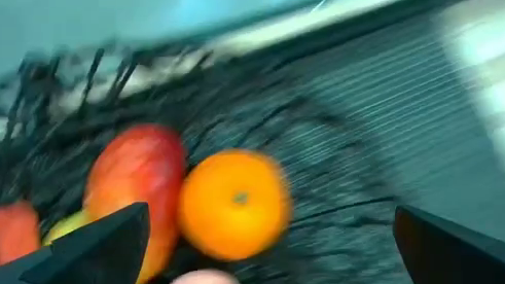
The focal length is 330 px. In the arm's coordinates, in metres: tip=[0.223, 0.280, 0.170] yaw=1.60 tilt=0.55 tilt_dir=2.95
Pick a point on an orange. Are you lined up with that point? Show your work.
Orange: at (233, 210)
Where the gripper would land: (240, 223)
Gap right in the image ≈ -0.005 m
Gap up in the image ≈ 0.009 m
Image right, in the arm's axes = (cos(yaw), sin(yaw)) = (cos(1.60), sin(1.60)) = (-0.029, 1.000)
Image up, in the arm's axes = (-sin(yaw), cos(yaw)) = (-1.000, -0.029)
Move = gap right × image right + gap up × image up = -0.005 × (-0.029, 1.000) + 0.009 × (-1.000, -0.029) = (-0.009, -0.005) m
Goal = tip + move = (0.223, 0.280) + (-0.009, -0.005) = (0.214, 0.275) m
Length of the move = √((-0.009)² + (-0.005)²) = 0.010 m
Lined up (within 0.02 m)? 0.010 < 0.02, so yes
